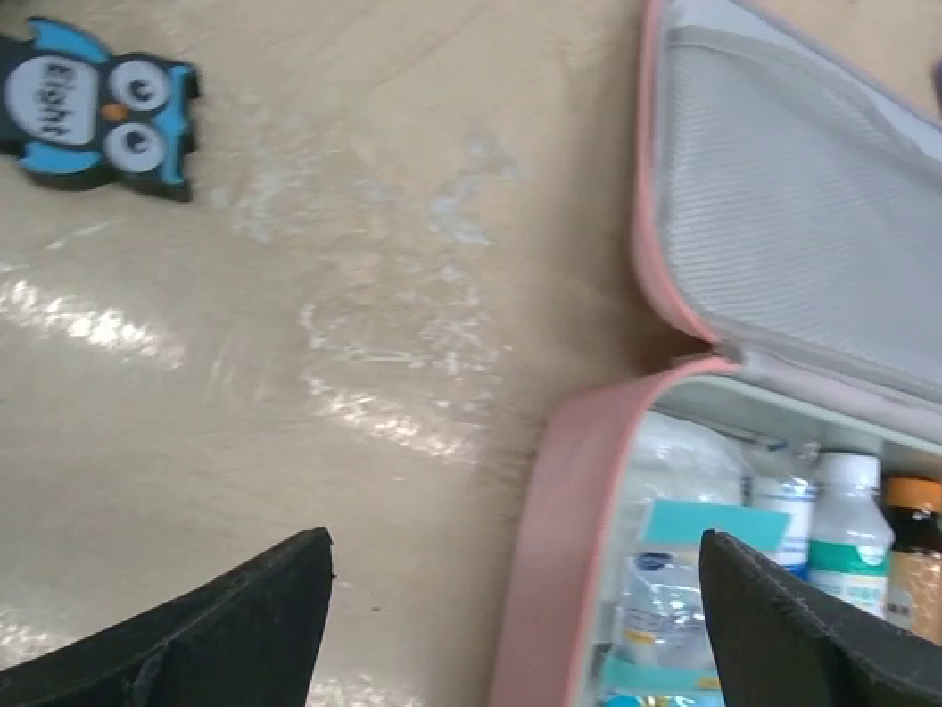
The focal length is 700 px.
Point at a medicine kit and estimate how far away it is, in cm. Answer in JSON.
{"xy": [819, 229], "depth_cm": 32.9}
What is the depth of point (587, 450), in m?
0.276
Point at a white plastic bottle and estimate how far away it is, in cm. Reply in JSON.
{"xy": [851, 536], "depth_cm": 34.2}
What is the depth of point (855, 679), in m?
0.076
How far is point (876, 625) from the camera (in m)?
0.093
